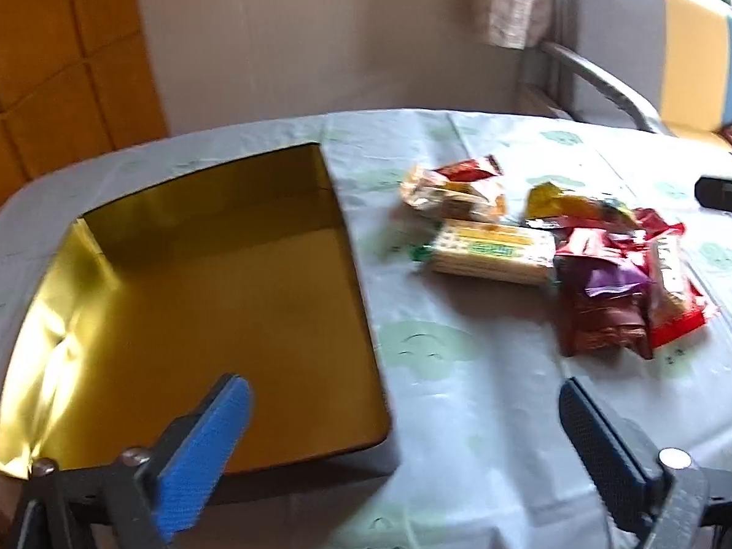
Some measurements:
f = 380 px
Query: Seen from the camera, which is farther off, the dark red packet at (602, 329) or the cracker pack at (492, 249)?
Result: the cracker pack
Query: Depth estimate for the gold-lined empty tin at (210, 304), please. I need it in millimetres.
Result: roughly 262 millimetres
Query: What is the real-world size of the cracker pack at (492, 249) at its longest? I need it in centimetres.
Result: roughly 8.9 centimetres
